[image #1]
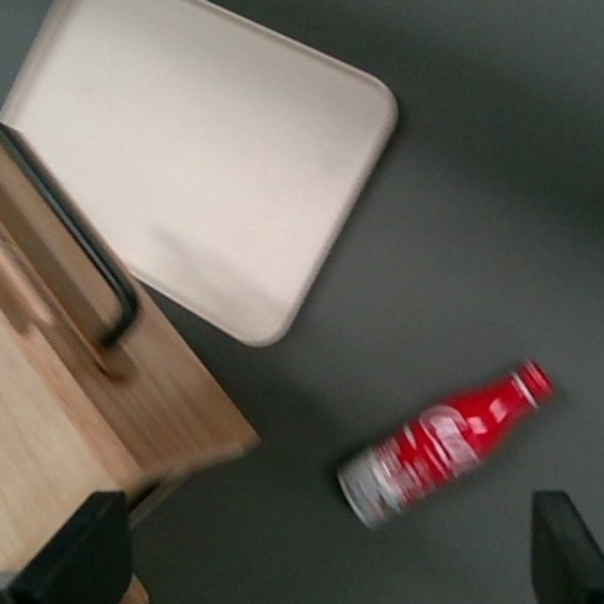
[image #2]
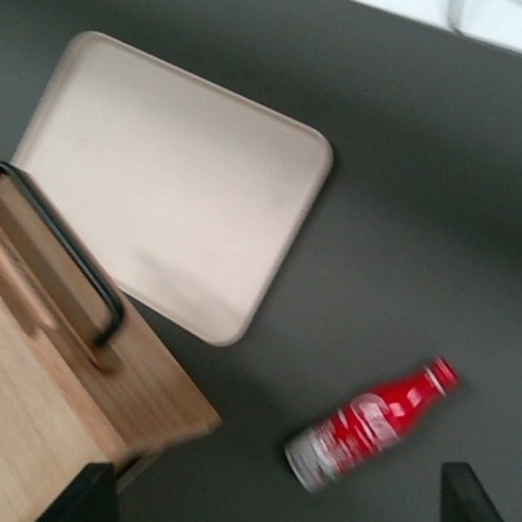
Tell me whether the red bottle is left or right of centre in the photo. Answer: Right.
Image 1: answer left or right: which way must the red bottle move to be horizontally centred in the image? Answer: Left.
